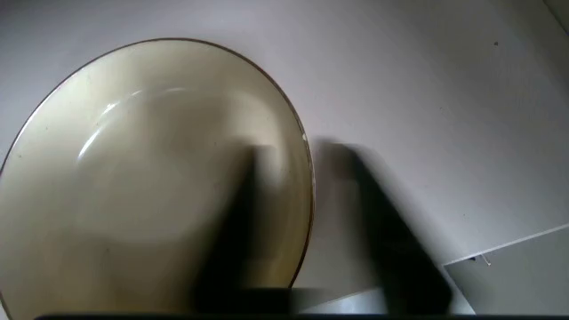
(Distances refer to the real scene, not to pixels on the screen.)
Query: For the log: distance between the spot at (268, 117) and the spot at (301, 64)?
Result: Roughly 5.1 centimetres
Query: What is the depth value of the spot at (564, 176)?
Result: Roughly 13.6 centimetres
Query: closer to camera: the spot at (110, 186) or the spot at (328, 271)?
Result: The spot at (328, 271)
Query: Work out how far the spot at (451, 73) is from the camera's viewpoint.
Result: Roughly 15.9 centimetres
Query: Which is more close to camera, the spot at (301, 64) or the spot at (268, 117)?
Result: The spot at (268, 117)
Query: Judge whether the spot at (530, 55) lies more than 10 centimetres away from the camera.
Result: Yes
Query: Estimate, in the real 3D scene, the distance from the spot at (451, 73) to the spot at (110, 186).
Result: Roughly 19.6 centimetres
